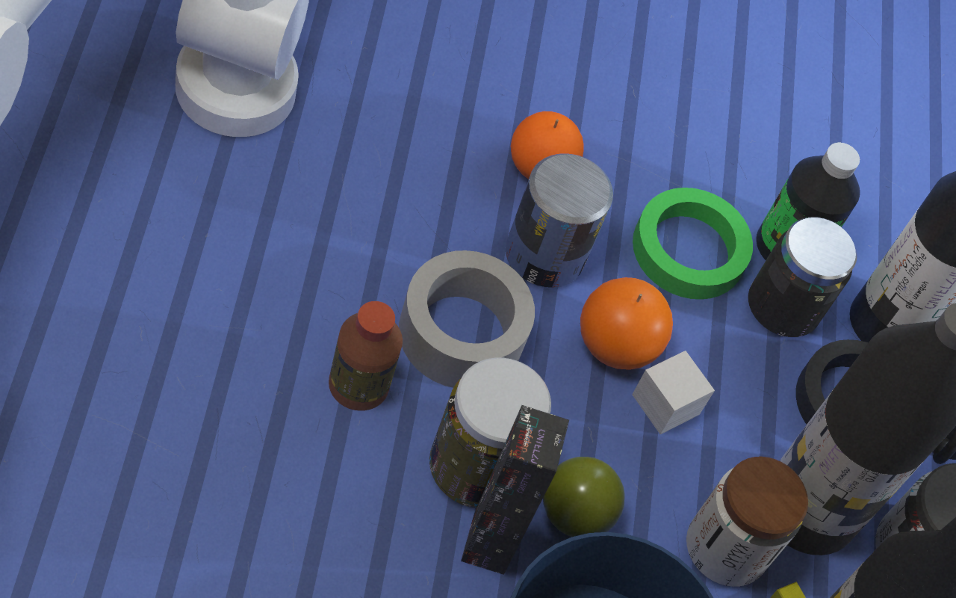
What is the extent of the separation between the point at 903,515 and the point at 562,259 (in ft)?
1.176

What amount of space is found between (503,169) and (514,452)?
440 mm

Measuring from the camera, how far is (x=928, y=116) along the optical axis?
5.593ft

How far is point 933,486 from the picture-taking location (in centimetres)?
135.5

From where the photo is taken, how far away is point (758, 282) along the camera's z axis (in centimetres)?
150.8

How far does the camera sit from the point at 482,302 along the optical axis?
1480mm

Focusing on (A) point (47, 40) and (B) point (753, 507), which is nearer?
(B) point (753, 507)

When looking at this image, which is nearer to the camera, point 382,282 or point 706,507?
point 706,507

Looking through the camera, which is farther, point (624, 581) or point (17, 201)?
point (17, 201)

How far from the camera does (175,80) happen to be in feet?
5.022

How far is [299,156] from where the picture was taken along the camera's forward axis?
153.0 cm

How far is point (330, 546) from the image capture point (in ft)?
4.373

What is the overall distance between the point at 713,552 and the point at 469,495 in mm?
202

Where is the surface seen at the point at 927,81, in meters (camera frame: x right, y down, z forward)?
(0.465, -0.226, 1.731)

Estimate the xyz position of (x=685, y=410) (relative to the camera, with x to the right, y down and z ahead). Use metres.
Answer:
(0.177, 0.095, 1.427)

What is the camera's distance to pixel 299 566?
1319 mm

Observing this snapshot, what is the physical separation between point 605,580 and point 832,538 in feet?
0.647
